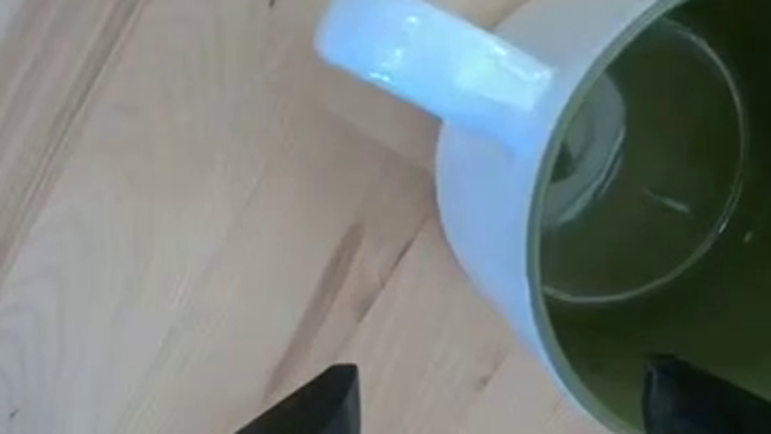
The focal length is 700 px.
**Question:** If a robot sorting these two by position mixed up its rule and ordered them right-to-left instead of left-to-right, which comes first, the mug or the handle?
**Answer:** the mug

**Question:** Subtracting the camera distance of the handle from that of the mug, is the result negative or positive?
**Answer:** positive

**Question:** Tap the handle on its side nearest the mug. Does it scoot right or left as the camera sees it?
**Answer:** left

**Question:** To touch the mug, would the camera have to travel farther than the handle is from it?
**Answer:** yes

